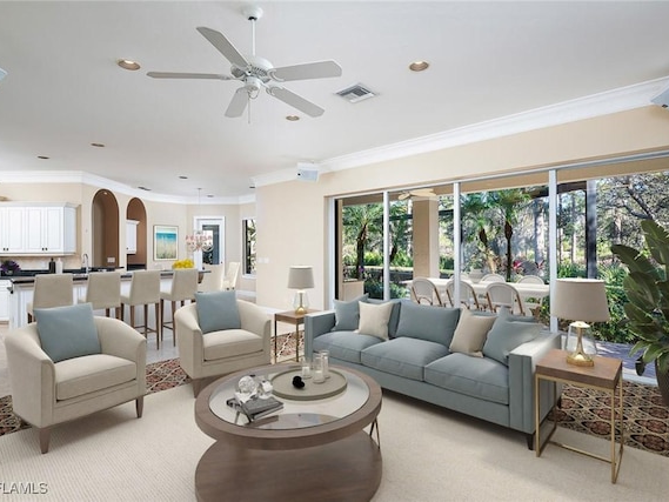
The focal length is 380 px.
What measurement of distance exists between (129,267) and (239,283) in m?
3.09

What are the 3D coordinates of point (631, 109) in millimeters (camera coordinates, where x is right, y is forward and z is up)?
(2990, 3780, 1416)

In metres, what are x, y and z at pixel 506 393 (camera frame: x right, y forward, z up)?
(1.30, 2.86, -1.07)

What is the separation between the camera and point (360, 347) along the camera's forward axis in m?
3.94

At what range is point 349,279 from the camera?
698cm

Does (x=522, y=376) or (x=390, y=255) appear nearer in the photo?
(x=522, y=376)

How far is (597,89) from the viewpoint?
3.76 meters

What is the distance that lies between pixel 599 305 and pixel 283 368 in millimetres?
2413

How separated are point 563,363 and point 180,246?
11.1 metres

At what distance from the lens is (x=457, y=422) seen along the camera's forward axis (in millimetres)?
3226

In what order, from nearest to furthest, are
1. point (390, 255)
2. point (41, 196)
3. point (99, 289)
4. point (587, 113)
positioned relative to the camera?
point (587, 113), point (99, 289), point (390, 255), point (41, 196)

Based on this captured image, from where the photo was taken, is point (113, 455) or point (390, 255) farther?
point (390, 255)

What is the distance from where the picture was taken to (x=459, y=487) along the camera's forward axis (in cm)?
236

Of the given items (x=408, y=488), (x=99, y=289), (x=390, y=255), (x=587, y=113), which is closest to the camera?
(x=408, y=488)

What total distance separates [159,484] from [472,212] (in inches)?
182

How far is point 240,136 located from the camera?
212 inches

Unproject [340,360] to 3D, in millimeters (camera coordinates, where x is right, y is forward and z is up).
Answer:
(67, 4089, -1169)

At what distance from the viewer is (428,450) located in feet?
9.14

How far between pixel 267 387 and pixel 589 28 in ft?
11.2

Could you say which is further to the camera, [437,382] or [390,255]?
[390,255]

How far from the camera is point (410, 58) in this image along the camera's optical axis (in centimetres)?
315

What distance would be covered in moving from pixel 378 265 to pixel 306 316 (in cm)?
229

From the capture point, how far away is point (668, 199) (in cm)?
392
